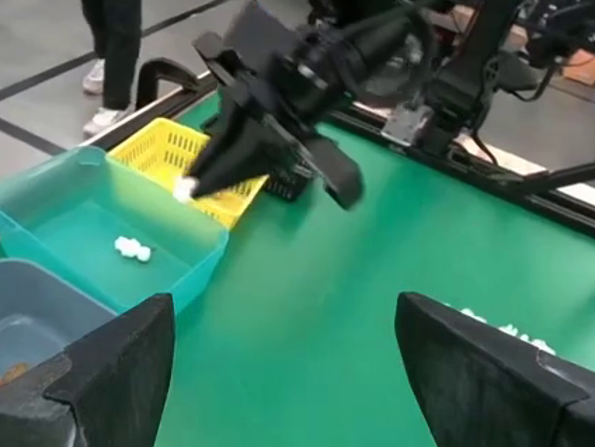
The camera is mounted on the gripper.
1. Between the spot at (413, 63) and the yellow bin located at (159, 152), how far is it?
approx. 324 millimeters
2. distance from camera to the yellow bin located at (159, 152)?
approx. 550 millimeters
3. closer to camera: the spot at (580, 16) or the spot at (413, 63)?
the spot at (413, 63)
